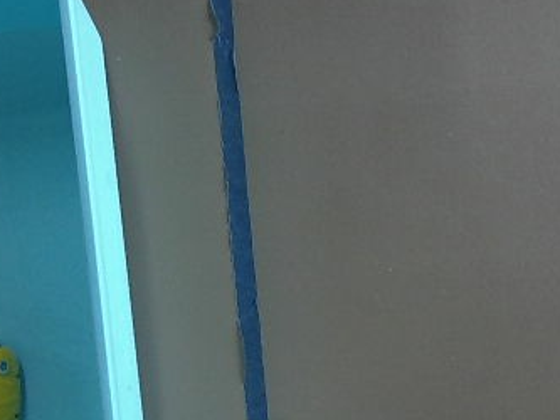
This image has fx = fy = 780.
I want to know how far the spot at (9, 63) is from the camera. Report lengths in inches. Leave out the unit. 13.9
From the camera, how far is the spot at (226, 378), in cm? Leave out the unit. 36.5
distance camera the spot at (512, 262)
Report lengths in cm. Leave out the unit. 36.7
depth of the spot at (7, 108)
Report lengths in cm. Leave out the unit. 35.5
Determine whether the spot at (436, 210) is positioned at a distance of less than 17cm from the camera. no
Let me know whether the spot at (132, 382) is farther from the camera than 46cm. no
